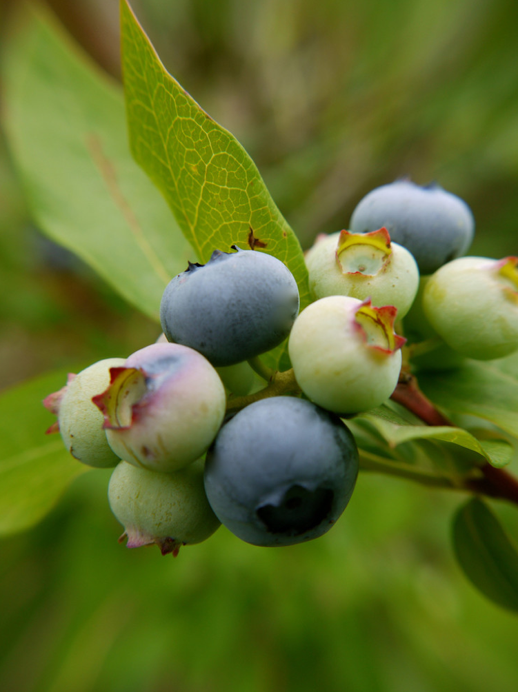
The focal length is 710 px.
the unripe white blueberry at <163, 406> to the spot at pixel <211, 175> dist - 3cm
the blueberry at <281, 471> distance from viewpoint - 6cm
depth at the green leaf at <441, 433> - 6cm
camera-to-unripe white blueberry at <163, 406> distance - 6cm
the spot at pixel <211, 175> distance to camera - 8cm
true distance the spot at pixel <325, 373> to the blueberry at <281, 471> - 1cm
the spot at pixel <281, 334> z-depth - 7cm
